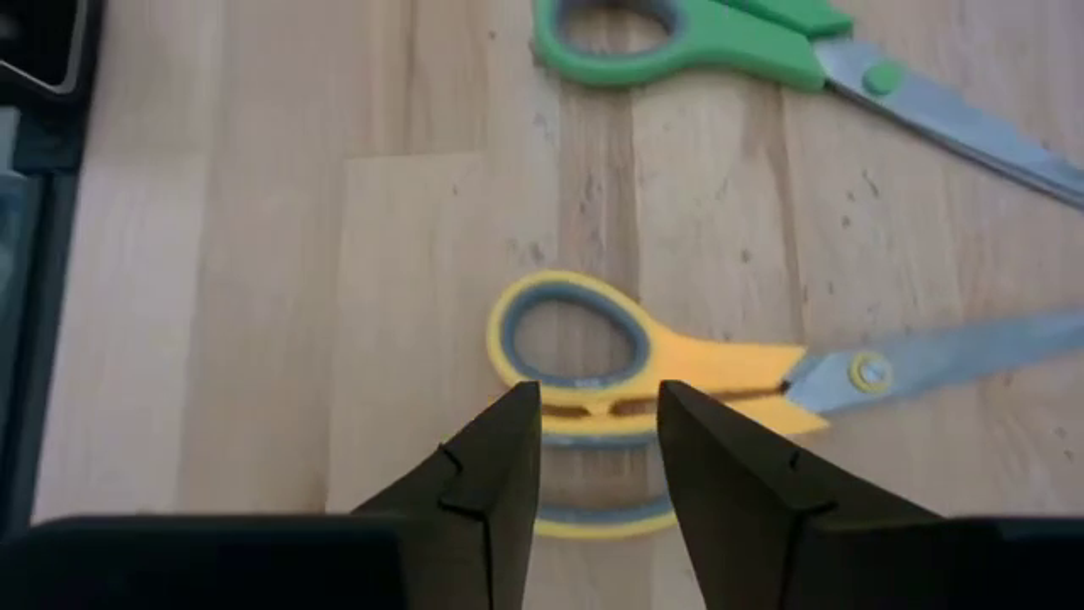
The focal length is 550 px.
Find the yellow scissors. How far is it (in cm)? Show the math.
Pixel: (781, 383)
Edge pixels: (490, 356), (976, 378)
Span in pixels = √((976 − 490)² + (378 − 356)²) = 486 px
Physical span ≈ 13.4 cm
Depth = focal length × physical span / span in pixels = 550 × 13.4 / 486 = 15.2 cm
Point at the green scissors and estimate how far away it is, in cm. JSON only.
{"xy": [781, 39], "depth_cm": 16.2}
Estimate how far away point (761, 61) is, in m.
0.162
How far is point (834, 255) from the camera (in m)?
0.158
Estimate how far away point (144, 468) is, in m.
0.157
